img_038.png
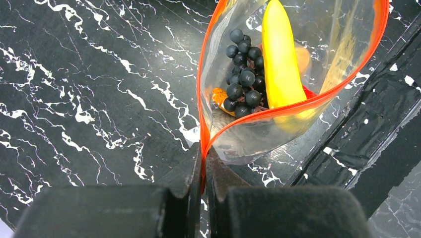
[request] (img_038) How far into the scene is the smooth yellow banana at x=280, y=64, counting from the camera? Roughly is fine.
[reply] Maybe 8 inches.
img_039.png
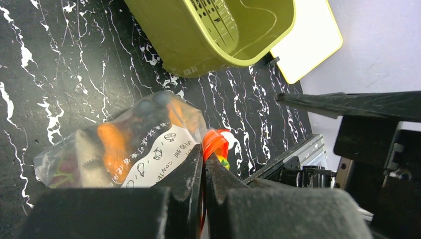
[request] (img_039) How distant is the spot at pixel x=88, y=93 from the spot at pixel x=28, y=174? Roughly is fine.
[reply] Somewhere around 5 inches.
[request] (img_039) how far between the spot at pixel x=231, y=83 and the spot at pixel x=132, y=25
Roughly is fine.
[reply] About 10 inches, straight-line.
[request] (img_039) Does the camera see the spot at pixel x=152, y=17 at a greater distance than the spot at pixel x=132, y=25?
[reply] no
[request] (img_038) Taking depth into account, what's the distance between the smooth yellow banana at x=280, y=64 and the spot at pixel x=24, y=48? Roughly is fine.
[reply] They're about 19 inches apart.
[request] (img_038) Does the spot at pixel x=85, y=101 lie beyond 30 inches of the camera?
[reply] no
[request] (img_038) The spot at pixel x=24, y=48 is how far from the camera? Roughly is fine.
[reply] Its depth is about 16 inches.
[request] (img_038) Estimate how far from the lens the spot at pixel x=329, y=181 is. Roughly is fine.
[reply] Close to 13 inches.
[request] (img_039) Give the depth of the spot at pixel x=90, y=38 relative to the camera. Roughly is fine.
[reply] It's 14 inches away.
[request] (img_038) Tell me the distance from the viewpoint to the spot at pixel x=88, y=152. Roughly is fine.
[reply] Estimated at 15 inches.
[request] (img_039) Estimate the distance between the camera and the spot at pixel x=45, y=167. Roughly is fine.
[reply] Somewhere near 12 inches.
